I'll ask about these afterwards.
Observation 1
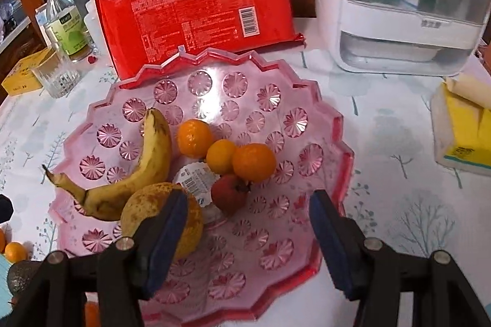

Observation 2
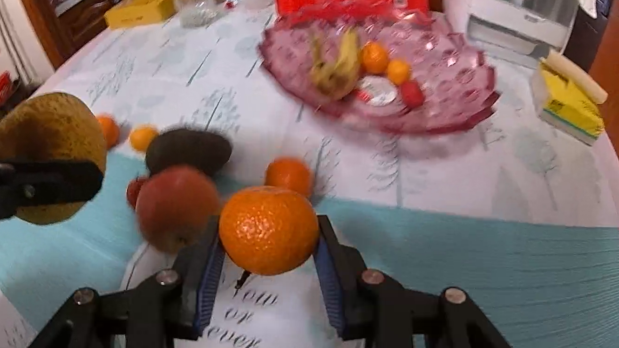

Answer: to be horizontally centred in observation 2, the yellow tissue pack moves right.
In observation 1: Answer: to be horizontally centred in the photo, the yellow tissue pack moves left.
